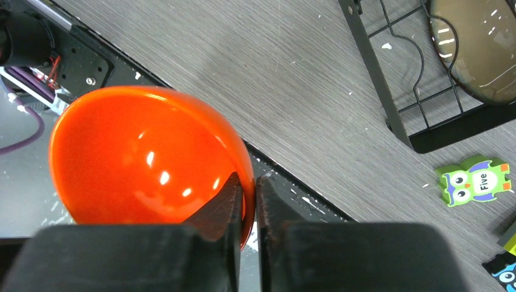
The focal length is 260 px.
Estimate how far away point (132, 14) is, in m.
0.322
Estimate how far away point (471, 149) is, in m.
0.317
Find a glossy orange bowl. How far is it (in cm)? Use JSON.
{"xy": [147, 151], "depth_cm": 16.3}
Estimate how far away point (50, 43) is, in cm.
33.1
